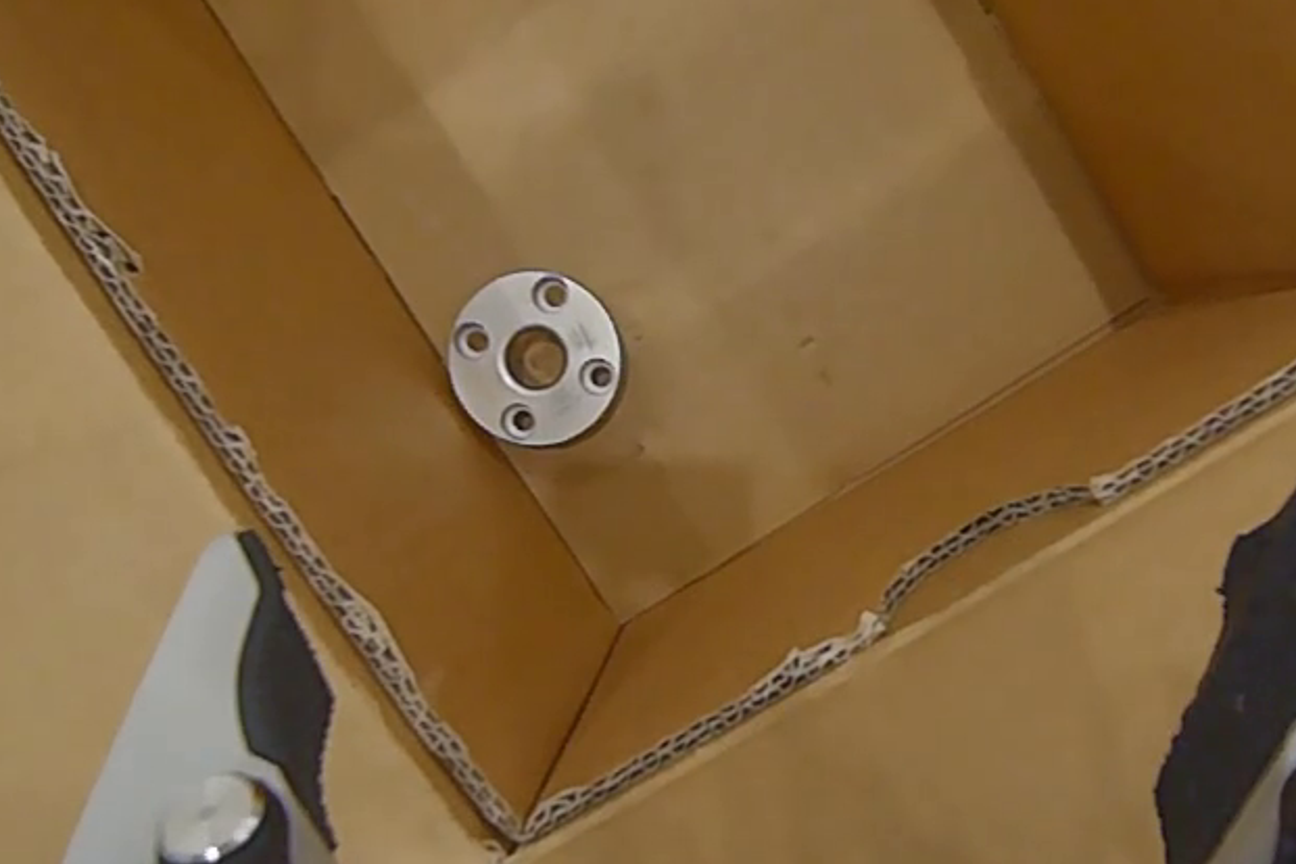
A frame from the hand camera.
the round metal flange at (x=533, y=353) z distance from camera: 12.9 in
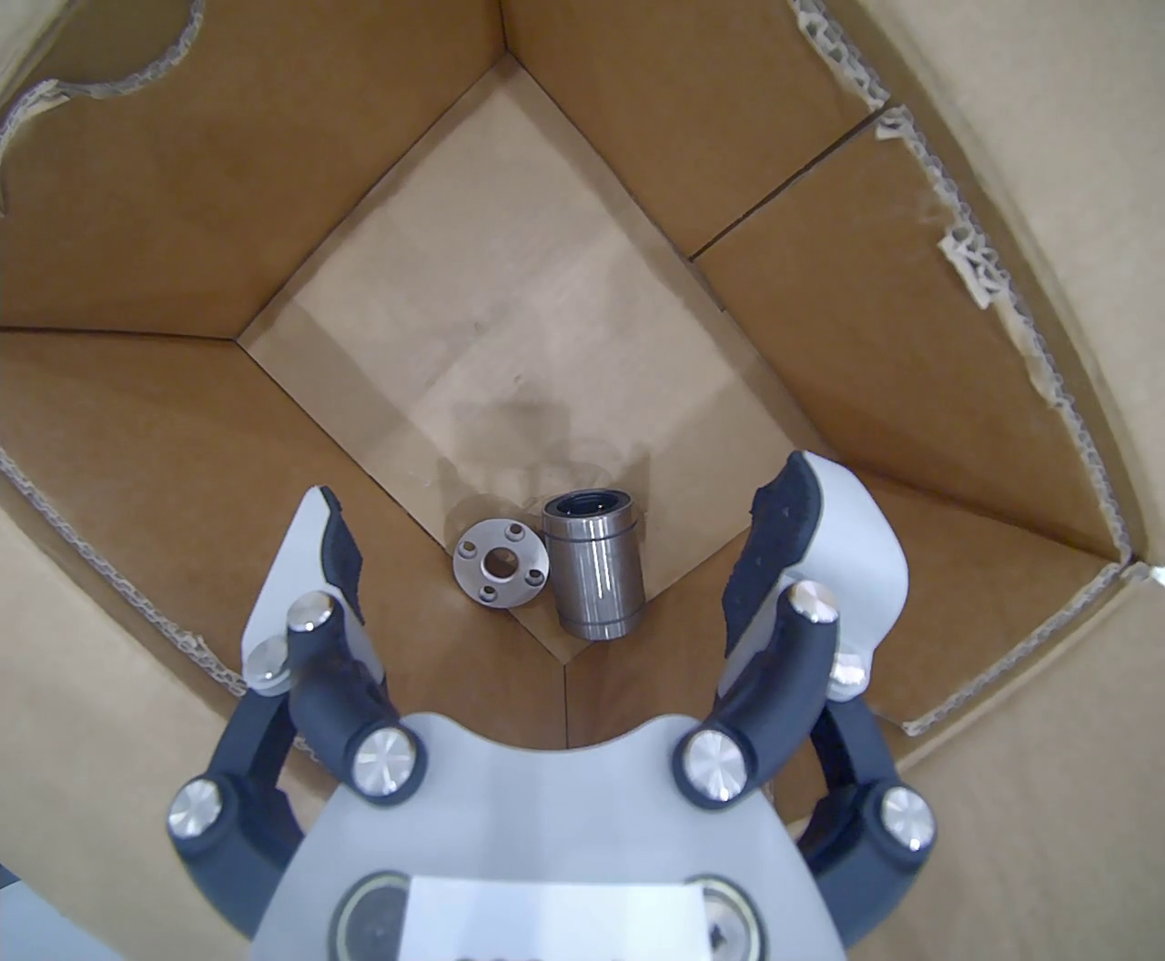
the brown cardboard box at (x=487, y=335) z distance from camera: 9.6 in
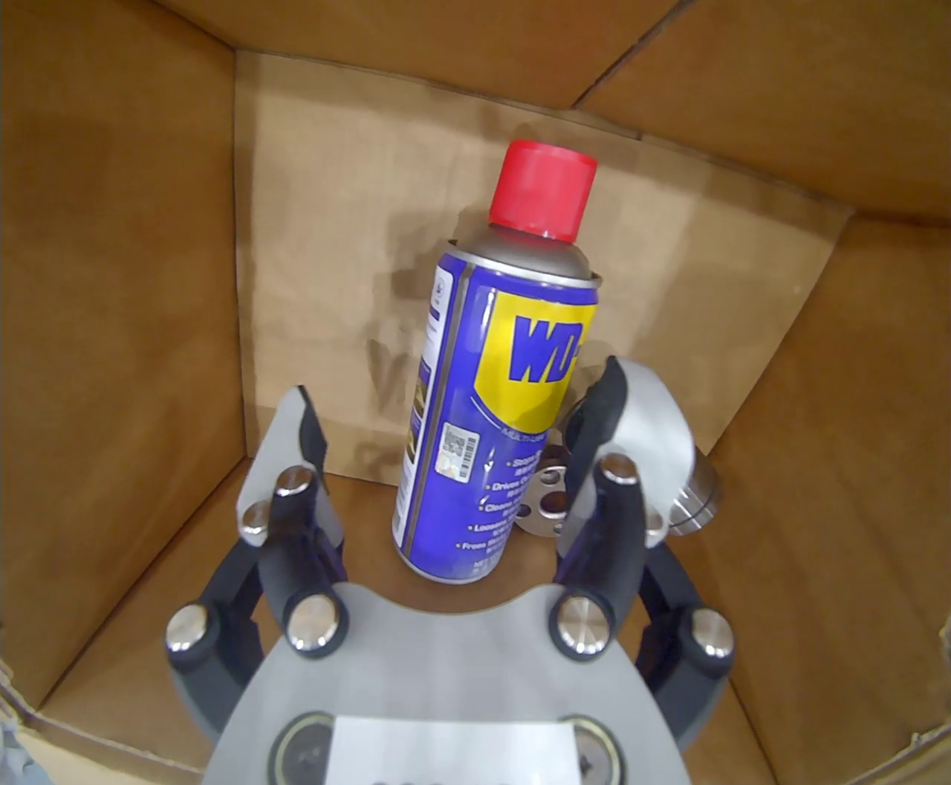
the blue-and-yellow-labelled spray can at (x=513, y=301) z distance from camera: 4.4 in
